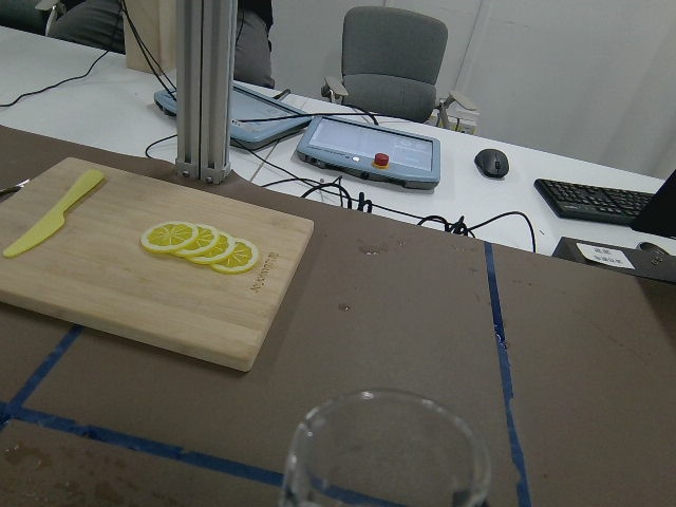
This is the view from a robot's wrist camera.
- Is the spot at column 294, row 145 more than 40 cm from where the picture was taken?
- Yes.
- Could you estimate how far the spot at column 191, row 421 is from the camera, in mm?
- 381 mm.
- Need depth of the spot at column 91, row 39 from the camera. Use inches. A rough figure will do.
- 55 in.
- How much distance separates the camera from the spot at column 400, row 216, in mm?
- 891 mm.
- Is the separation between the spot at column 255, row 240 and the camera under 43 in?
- Yes.
